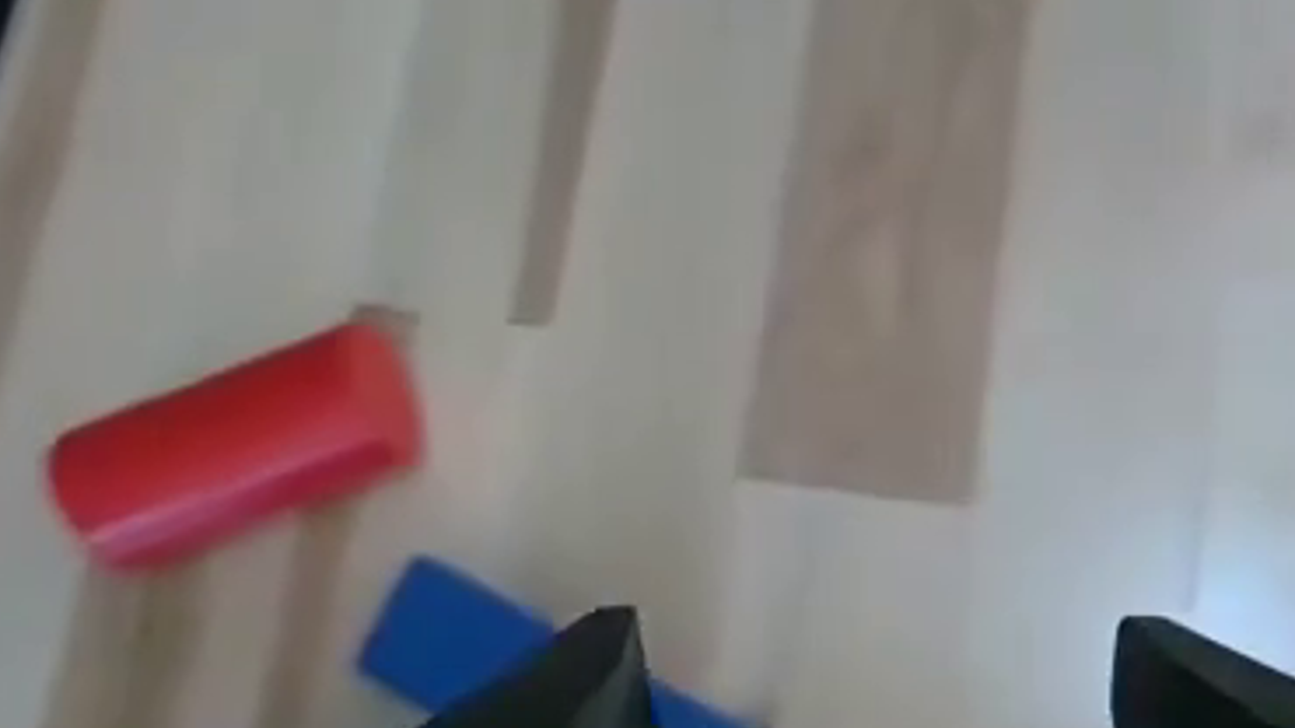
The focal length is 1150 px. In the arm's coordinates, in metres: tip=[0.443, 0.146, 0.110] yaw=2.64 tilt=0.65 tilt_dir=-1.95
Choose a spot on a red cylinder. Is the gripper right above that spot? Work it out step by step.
Red cylinder: at (278, 435)
Where the gripper would land: (895, 724)
Error right in the picture ~ -0.111 m
Error up in the picture ~ 0.050 m
Picture right, in the arm's axes = (cos(yaw), sin(yaw)) = (cos(2.64), sin(2.64)) = (-0.877, 0.481)
Picture up, in the arm's axes = (-sin(yaw), cos(yaw)) = (-0.481, -0.877)
Move = error right * picture right + error up * picture up = -0.111 * (-0.877, 0.481) + 0.050 * (-0.481, -0.877) = (0.073, -0.097) m
Goal = tip + move = (0.443, 0.146) + (0.073, -0.097) = (0.516, 0.049) m
Length of the move = sqrt(0.073**2 + (-0.097)**2) = 0.121 m
Lined up (within 0.02 m)? 0.121 >= 0.02, so no
